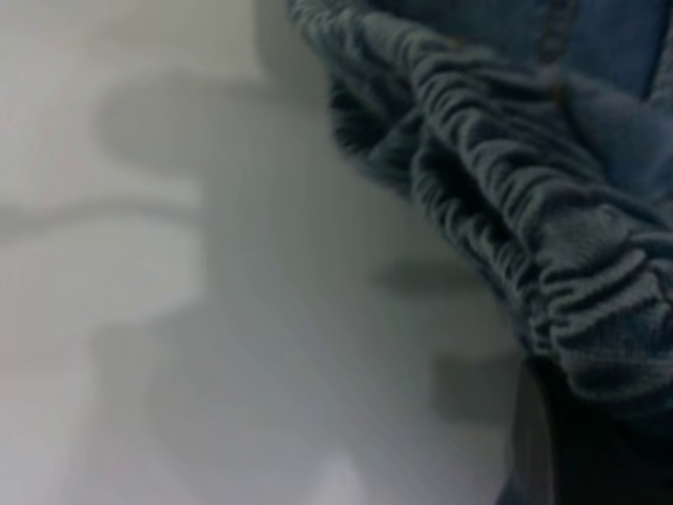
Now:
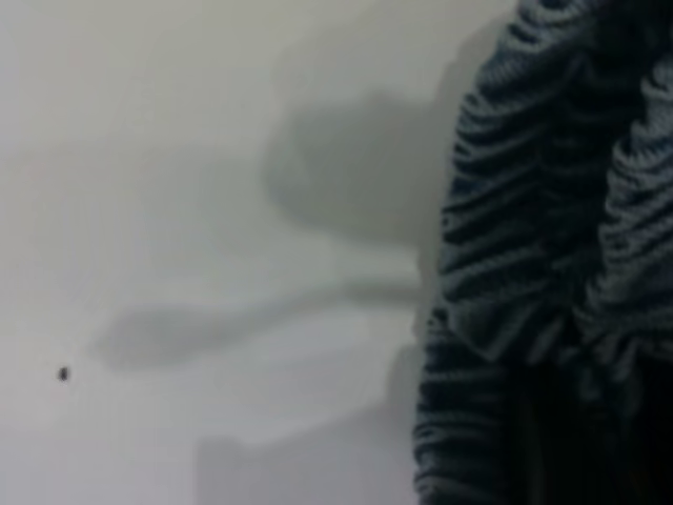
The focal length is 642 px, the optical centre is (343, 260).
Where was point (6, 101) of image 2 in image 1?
out of view
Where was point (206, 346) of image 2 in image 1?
out of view
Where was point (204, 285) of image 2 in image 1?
out of view
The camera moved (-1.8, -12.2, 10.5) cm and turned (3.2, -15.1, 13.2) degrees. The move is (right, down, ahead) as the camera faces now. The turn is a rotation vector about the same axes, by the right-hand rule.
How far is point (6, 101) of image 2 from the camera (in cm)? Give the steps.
In image 1: out of view, so can't triangulate
Depth ≈ 12.4 cm
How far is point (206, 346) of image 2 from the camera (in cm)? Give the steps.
In image 1: out of view, so can't triangulate
Depth ≈ 12.0 cm
